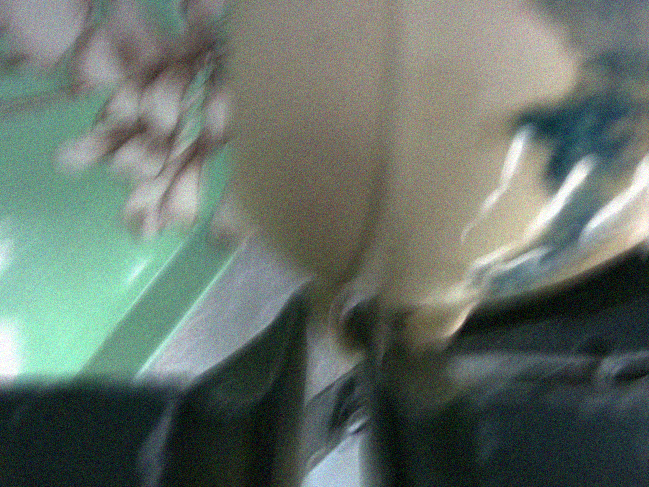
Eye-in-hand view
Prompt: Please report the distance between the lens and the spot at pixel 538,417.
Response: 3.1 cm

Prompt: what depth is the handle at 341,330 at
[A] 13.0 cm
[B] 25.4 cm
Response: A

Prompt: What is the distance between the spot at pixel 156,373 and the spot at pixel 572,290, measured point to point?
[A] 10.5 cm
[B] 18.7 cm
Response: B

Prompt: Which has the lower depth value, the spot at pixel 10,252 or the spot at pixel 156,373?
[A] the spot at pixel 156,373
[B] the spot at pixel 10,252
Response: B

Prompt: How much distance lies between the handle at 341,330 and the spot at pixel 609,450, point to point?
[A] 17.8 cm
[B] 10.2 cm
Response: B

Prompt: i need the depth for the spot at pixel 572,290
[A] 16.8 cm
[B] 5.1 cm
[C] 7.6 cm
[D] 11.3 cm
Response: A

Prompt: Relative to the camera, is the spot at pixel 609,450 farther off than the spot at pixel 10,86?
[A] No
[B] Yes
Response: A

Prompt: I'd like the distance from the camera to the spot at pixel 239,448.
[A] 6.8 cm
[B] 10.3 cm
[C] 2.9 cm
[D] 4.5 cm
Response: D

